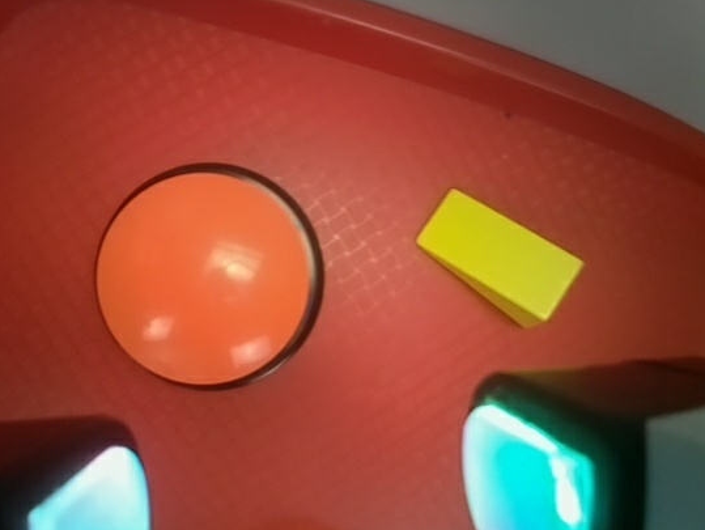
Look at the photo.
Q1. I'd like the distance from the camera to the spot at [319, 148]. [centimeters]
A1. 18.4 cm

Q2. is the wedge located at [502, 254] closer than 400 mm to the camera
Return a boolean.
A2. true

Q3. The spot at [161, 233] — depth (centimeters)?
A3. 13.9 cm

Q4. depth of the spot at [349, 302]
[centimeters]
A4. 18.5 cm

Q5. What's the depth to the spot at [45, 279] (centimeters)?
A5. 15.9 cm

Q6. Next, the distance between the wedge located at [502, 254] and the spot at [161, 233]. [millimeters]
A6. 134 mm

